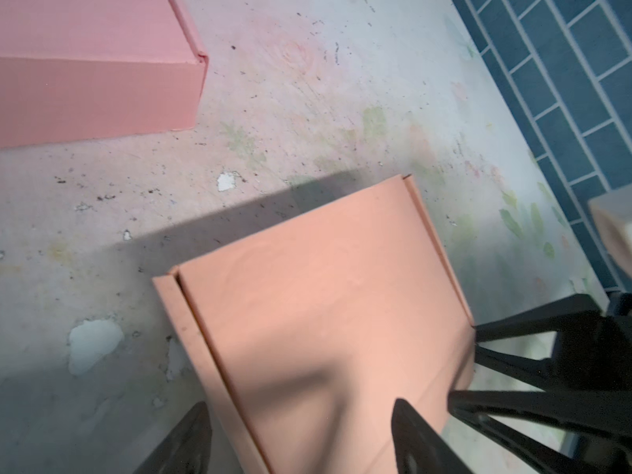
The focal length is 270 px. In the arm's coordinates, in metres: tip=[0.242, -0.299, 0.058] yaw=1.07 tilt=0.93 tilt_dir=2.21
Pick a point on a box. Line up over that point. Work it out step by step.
Box: pixel (320, 316)
Spot straight below the gripper: (287, 410)
Gap right in the picture ≈ 0.015 m
Gap up in the picture ≈ 0.033 m
Picture right, in the arm's axes = (cos(yaw), sin(yaw)) = (cos(1.07), sin(1.07)) = (0.480, 0.877)
Picture up, in the arm's axes = (-sin(yaw), cos(yaw)) = (-0.877, 0.480)
Move = gap right × picture right + gap up × picture up = 0.015 × (0.480, 0.877) + 0.033 × (-0.877, 0.480) = (-0.022, 0.029) m
Goal = tip + move = (0.242, -0.299) + (-0.022, 0.029) = (0.220, -0.270) m
Distance to move = √((-0.022)² + 0.029²) = 0.036 m
Lined up before moving (within 0.02 m)? 0.036 ≥ 0.02, so no
